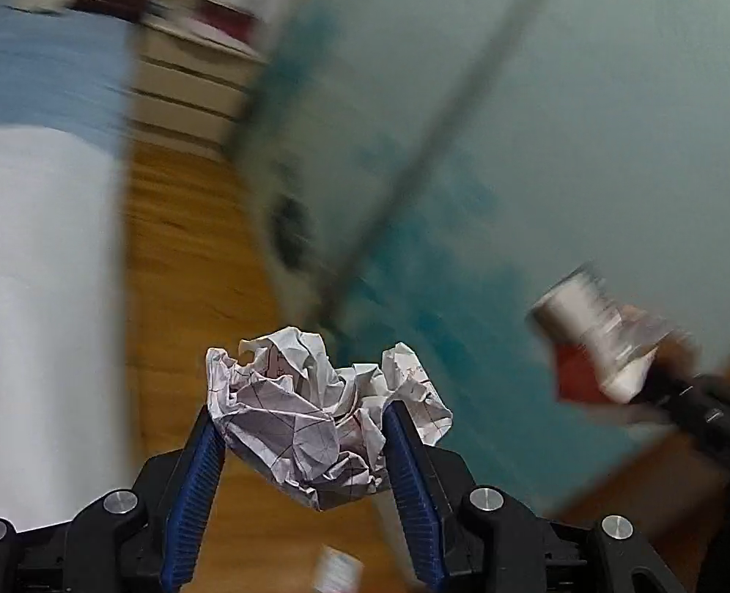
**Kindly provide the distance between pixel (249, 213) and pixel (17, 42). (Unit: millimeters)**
The distance is about 1090 millimeters.

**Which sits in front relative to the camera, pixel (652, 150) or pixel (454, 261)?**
Pixel (652, 150) is in front.

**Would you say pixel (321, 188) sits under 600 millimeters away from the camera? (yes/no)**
No.

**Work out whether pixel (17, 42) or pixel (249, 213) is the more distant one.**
Pixel (249, 213) is further.

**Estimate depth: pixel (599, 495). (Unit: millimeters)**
The depth is 595 millimeters.

